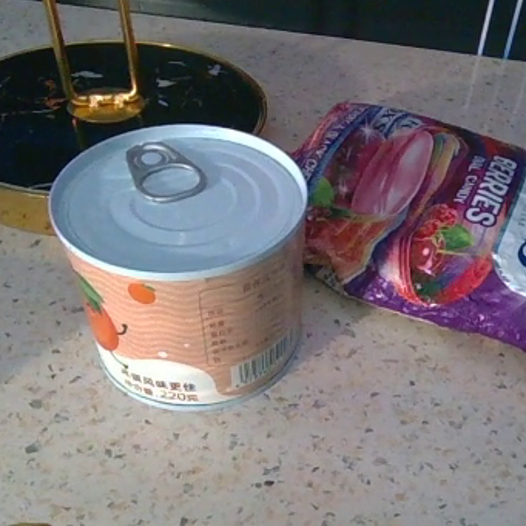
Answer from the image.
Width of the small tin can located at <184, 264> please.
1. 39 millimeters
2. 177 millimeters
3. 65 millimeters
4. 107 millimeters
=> 3.
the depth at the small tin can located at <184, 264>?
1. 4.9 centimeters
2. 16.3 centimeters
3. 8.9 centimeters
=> 2.
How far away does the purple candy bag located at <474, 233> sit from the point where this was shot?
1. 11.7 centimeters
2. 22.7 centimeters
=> 2.
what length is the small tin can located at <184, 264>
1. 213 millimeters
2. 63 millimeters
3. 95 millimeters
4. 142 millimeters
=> 3.
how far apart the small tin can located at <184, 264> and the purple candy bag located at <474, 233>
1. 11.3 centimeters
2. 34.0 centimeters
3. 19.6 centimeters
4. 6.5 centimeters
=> 1.
